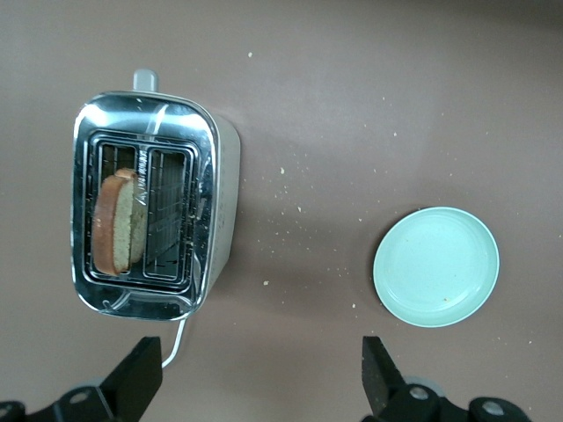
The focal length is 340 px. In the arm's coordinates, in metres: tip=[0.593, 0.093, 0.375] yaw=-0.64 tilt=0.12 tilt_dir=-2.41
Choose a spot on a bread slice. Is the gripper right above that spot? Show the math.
Bread slice: at (120, 215)
Spot straight below the gripper: (283, 205)
Gap right in the image ≈ -0.150 m
Gap up in the image ≈ 0.031 m, after correcting for the viewing angle (in raw pixels, the point is below the landing spot)
Image right, in the arm's axes = (cos(yaw), sin(yaw)) = (cos(-0.64), sin(-0.64)) = (0.802, -0.597)
Image up, in the arm's axes = (-sin(yaw), cos(yaw)) = (0.597, 0.802)
Move = gap right * image right + gap up * image up = -0.150 * (0.802, -0.597) + 0.031 * (0.597, 0.802) = (-0.102, 0.114) m
Target = tip + move = (0.593, 0.093) + (-0.102, 0.114) = (0.491, 0.207) m
Distance to move = sqrt((-0.102)^2 + 0.114^2) = 0.153 m
Lined up (within 0.02 m)? 0.153 >= 0.02, so no
